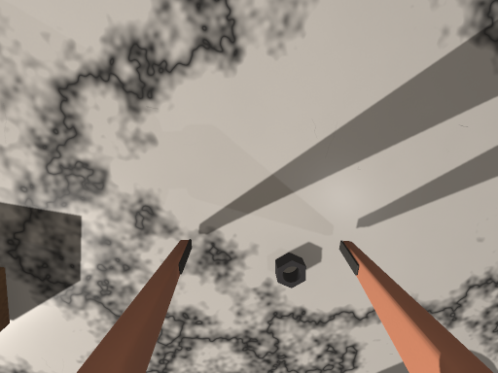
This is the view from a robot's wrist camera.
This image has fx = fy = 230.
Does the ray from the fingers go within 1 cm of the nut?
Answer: nope
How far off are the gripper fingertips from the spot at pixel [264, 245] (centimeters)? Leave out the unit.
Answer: 1.0
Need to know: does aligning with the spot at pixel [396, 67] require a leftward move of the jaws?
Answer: nope
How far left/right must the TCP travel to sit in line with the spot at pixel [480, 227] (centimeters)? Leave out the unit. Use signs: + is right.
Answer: +12.8
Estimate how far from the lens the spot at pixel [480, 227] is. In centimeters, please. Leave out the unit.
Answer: 13.8
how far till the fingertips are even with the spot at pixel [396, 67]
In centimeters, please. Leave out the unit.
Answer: 1.5
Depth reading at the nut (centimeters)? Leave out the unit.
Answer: 13.7
